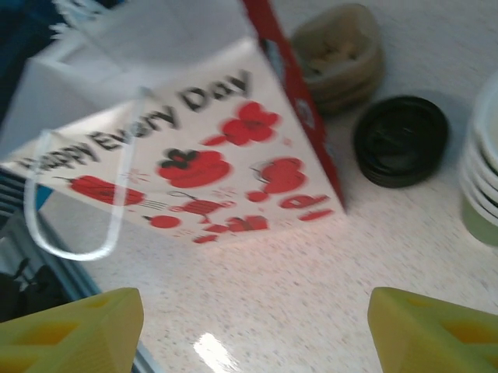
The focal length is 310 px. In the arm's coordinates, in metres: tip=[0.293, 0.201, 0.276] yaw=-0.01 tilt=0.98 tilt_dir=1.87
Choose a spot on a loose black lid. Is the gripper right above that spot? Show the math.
Loose black lid: at (400, 141)
Where the gripper would land: (361, 325)
Gap right in the picture ≈ 0.073 m
Gap up in the picture ≈ 0.177 m
Picture right, in the arm's axes = (cos(yaw), sin(yaw)) = (cos(-0.01), sin(-0.01)) = (1.000, -0.010)
Picture up, in the arm's axes = (-sin(yaw), cos(yaw)) = (0.010, 1.000)
Move = gap right × picture right + gap up × picture up = 0.073 × (1.000, -0.010) + 0.177 × (0.010, 1.000) = (0.075, 0.176) m
New position = tip + move = (0.293, 0.201) + (0.075, 0.176) = (0.368, 0.377) m
Length of the move = √(0.075² + 0.176²) = 0.191 m
Lined up (within 0.02 m)? 0.191 ≥ 0.02, so no
